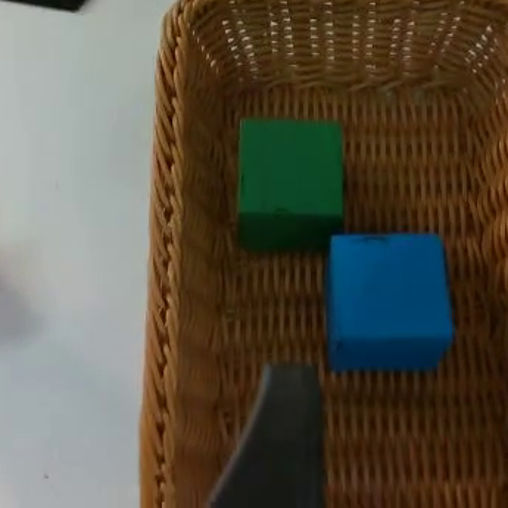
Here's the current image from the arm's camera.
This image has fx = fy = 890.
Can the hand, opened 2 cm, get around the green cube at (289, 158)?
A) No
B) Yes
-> A
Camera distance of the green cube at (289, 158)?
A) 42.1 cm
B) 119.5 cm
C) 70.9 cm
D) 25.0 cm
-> A
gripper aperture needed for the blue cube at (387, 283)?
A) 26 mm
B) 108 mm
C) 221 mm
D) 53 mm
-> D
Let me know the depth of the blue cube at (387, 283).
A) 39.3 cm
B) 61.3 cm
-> A
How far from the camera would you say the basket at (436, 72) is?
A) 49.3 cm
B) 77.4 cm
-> A
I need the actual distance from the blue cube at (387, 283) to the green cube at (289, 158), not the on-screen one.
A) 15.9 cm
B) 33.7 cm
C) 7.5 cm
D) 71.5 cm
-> C
